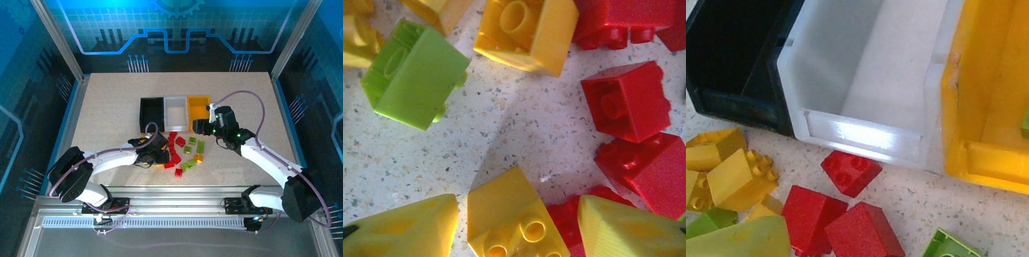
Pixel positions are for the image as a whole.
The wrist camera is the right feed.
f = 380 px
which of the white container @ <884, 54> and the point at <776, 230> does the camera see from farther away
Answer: white container @ <884, 54>
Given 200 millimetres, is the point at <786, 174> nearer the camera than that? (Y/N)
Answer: N
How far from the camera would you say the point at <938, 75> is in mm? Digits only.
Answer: 202
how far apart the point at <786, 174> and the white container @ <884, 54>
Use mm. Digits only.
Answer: 131
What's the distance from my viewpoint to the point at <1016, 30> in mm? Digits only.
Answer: 267
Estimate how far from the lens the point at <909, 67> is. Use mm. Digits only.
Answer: 305
